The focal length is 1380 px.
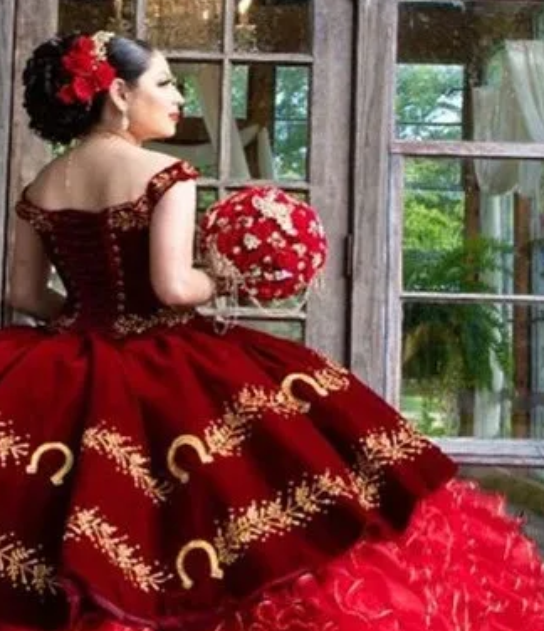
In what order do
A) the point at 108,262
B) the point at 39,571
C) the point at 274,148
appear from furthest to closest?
1. the point at 274,148
2. the point at 108,262
3. the point at 39,571

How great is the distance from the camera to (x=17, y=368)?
245 cm

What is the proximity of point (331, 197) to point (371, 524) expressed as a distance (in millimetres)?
1645

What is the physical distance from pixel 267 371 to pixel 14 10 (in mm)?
1717

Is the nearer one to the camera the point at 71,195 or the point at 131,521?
the point at 131,521

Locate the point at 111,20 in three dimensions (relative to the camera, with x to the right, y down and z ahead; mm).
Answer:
(-440, -794, 3856)

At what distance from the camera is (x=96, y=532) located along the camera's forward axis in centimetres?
215

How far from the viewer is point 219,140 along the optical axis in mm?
3828

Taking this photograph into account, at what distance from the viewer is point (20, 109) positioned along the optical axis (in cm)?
372

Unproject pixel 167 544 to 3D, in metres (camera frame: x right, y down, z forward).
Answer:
(-0.17, 0.37, 2.23)

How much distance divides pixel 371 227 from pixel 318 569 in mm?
1693

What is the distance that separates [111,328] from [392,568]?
0.74m

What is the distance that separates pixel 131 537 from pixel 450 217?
1911mm

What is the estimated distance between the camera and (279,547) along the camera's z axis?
221 cm

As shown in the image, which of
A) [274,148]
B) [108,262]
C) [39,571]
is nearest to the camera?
[39,571]

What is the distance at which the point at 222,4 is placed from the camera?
3.85 meters

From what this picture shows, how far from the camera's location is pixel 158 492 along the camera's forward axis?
2.29 meters

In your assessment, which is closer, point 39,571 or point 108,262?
point 39,571

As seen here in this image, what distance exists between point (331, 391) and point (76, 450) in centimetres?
48

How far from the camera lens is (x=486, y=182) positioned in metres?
3.88

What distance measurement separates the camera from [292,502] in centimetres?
227

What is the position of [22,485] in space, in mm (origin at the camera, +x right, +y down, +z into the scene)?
(-415, 282, 2264)

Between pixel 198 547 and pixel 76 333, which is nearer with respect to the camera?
pixel 198 547
